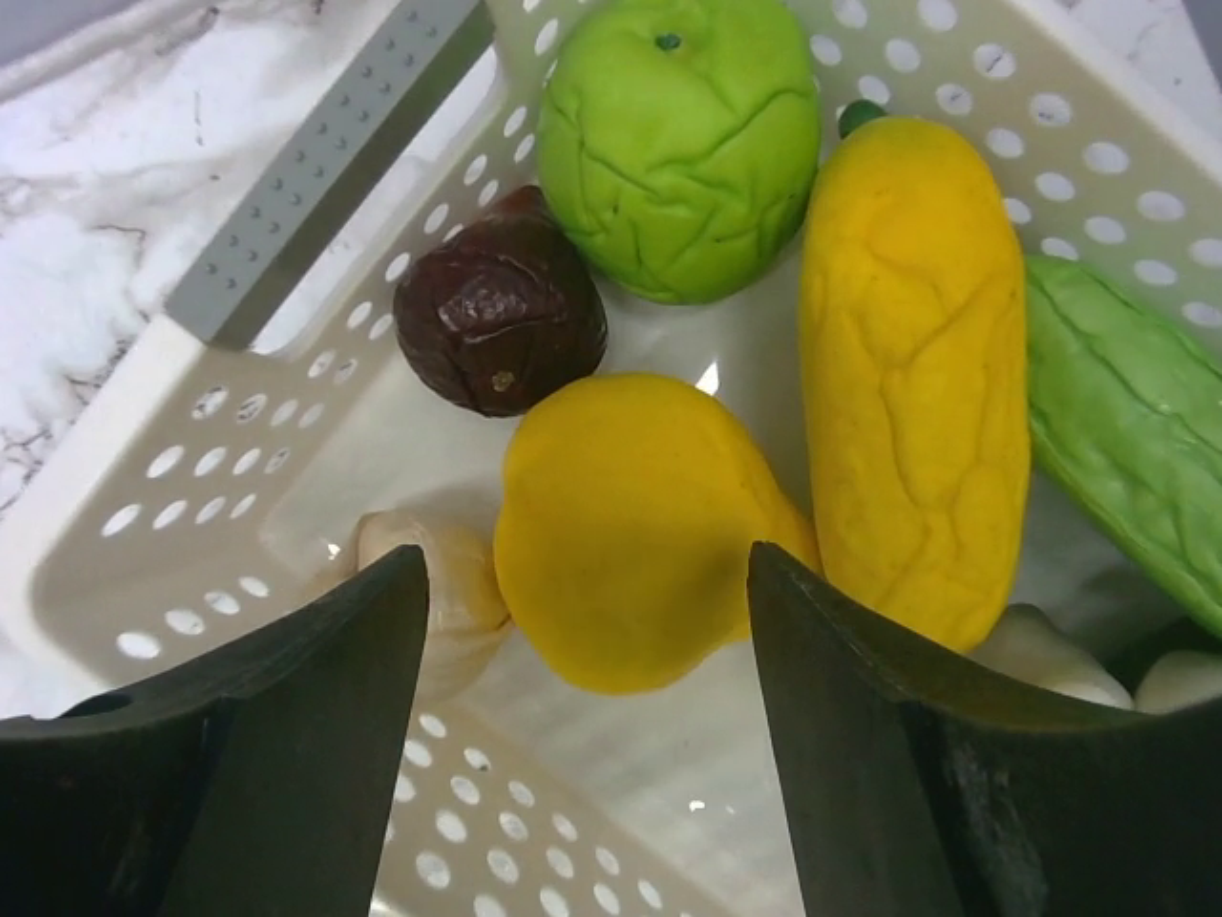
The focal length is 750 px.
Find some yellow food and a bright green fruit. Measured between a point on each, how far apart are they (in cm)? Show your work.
Yellow food: pixel (642, 491), depth: about 16.2 cm
Bright green fruit: pixel (680, 104), depth: about 14.9 cm
Gap across the image: about 7.8 cm
Depth gap = 16.2 - 14.9 = 1.3 cm
Straight-line distance = sqrt(gap across the image^2 + depth gap^2) = sqrt(7.8^2 + 1.3^2) = 7.9 cm
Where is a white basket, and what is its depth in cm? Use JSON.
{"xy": [180, 524], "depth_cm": 16.8}
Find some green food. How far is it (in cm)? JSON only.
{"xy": [1127, 392], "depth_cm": 15.9}
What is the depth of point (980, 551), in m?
0.161
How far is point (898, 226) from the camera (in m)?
0.145
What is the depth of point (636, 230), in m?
0.168
